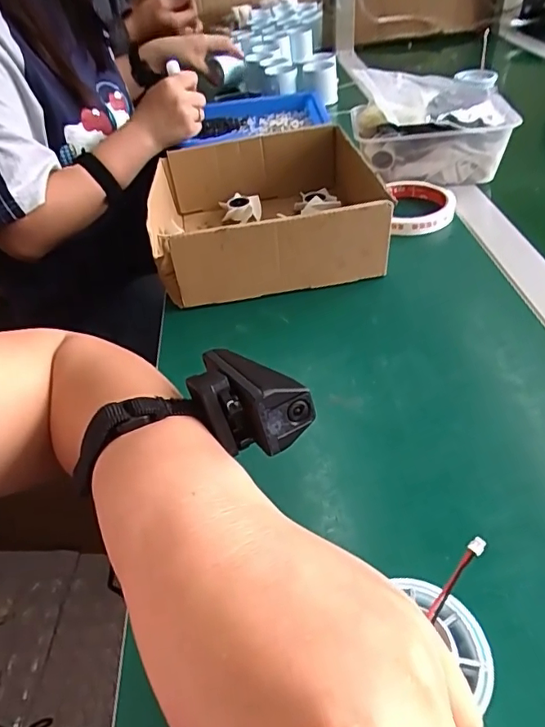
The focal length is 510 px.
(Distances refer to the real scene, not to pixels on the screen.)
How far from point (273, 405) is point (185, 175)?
1.324ft

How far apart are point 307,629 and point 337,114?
0.852 meters

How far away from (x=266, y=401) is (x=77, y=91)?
1.910 feet

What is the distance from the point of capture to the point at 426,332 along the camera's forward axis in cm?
39.9

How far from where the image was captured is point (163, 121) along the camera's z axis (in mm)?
656

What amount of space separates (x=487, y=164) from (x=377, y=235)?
227 mm

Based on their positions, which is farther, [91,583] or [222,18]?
[222,18]

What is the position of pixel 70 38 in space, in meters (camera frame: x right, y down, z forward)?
(-0.250, -0.402, 0.641)

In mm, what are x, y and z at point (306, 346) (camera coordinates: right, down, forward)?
(26, -13, 400)

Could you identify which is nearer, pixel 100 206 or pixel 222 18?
pixel 100 206

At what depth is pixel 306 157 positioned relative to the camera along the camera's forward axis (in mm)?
569

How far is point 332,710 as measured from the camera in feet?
0.360

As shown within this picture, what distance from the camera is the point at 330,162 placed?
1.886 feet

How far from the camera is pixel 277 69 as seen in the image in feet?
2.916

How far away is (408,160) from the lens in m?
0.563

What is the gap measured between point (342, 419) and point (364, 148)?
0.346 metres

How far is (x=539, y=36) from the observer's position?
3.513 ft

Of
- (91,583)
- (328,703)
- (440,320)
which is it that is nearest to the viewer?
(328,703)

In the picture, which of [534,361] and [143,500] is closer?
[143,500]

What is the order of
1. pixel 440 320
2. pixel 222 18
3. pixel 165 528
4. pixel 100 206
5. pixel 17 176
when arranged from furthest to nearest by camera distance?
pixel 222 18, pixel 100 206, pixel 17 176, pixel 440 320, pixel 165 528

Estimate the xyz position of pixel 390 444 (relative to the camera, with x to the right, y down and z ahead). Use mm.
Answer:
(75, 51, 321)

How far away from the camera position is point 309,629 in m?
0.126

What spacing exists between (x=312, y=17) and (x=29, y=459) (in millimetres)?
1260
